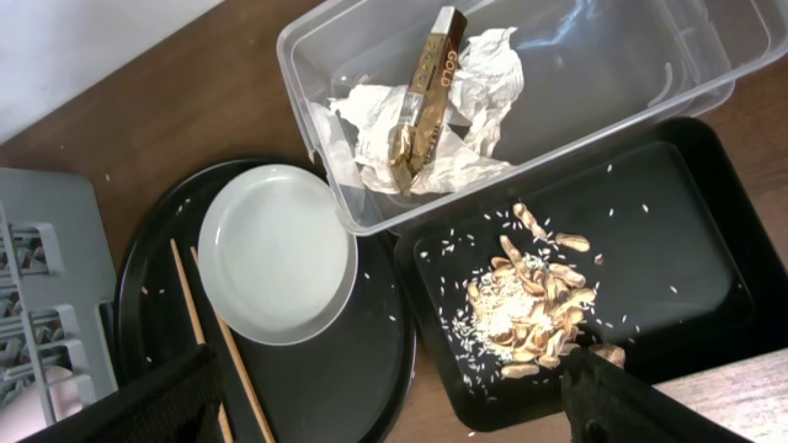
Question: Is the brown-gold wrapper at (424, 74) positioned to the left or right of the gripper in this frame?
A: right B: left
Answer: A

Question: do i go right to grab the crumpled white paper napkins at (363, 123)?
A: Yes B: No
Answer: B

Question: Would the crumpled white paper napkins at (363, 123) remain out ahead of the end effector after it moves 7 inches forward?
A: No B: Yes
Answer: B

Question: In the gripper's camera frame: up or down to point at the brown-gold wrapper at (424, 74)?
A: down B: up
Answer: B

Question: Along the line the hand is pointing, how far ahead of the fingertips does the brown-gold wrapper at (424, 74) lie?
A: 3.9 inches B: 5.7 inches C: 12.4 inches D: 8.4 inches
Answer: C

